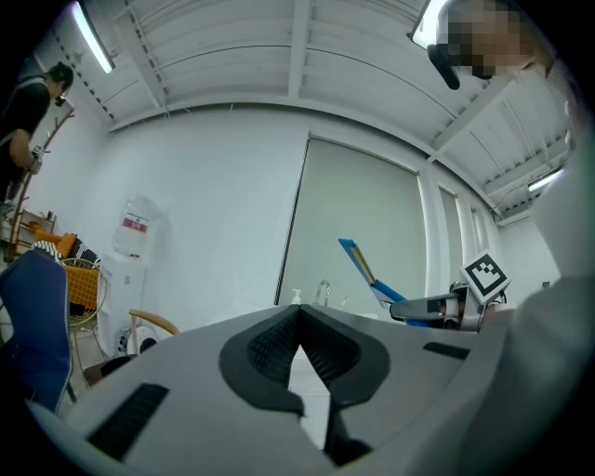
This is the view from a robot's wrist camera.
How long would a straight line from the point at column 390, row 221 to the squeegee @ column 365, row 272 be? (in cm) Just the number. 136.7
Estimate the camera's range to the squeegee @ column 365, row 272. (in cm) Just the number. 18.2
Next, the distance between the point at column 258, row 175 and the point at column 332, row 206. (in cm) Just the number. 67.3
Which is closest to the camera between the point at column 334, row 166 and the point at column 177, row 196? point at column 177, row 196
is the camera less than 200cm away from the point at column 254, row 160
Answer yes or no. yes
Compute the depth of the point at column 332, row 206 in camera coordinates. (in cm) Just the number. 120.3
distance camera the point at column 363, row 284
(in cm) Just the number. 108.3
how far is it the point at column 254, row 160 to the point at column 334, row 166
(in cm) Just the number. 77.6
